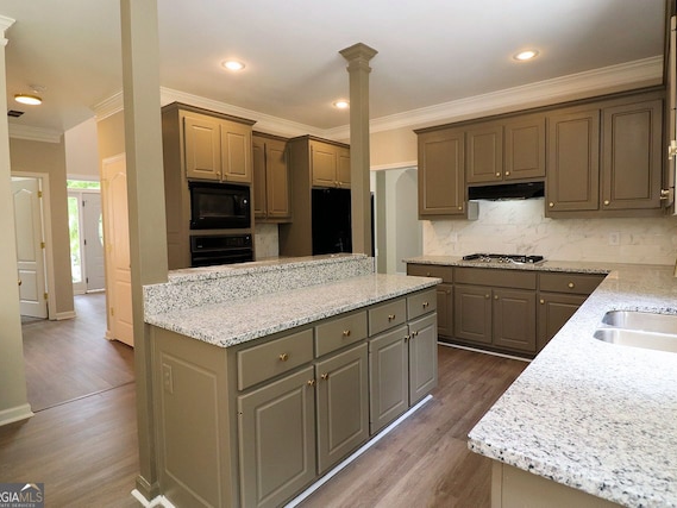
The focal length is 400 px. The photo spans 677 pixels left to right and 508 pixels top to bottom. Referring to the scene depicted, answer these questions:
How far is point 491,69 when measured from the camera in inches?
138

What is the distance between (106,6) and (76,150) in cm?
570

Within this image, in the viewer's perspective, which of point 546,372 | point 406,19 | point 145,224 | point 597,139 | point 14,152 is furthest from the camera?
point 14,152

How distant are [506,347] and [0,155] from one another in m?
4.31

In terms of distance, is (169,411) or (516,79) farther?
(516,79)

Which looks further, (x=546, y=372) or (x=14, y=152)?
(x=14, y=152)

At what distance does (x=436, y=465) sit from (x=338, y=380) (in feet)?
2.45

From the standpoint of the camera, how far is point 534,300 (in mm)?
3524

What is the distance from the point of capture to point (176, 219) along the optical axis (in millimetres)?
3640

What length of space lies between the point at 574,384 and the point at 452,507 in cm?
126

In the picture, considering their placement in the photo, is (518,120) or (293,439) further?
(518,120)

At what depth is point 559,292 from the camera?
133 inches

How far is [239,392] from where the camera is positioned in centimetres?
156

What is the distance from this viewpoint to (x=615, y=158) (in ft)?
10.8

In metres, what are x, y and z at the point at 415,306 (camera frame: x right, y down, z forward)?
(0.52, 0.35, 2.66)

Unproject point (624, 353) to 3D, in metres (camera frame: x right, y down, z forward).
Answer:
(0.82, 0.29, 1.11)

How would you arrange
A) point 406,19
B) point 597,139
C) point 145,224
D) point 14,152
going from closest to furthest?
point 145,224 < point 406,19 < point 597,139 < point 14,152

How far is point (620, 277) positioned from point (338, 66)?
108 inches

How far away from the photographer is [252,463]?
1605 millimetres

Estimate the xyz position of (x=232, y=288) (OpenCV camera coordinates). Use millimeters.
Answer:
(-587, 192, 2213)

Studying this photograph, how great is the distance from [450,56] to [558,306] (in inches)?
91.1

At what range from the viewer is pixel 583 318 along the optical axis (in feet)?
5.01

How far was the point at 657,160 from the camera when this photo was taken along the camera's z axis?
3.11 metres
